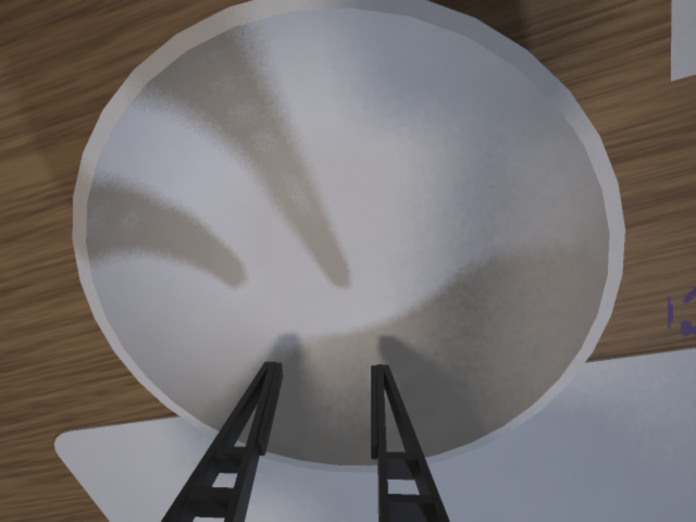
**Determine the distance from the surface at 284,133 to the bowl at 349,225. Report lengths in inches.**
The segment joining the surface at 284,133 and the bowl at 349,225 has a length of 1.1 inches.

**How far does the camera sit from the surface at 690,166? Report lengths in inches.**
The camera's distance to the surface at 690,166 comes out to 4.5 inches.

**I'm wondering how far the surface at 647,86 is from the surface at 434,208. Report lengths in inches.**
Taking depth into account, the surface at 434,208 and the surface at 647,86 are 2.2 inches apart.

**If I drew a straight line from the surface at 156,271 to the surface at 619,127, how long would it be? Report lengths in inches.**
A straight line from the surface at 156,271 to the surface at 619,127 would be 4.8 inches long.

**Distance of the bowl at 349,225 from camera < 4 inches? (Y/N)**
N

